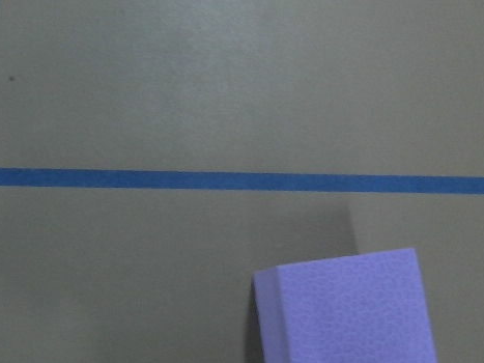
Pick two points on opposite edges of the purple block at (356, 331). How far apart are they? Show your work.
Actual size: about 8.2 cm
Edge pixels: (263, 344), (428, 321)
Size in the image = sqrt((428 - 263)^2 + (344 - 321)^2) = 167 px
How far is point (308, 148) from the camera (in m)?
0.287
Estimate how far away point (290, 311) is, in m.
0.216
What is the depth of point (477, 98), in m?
0.298
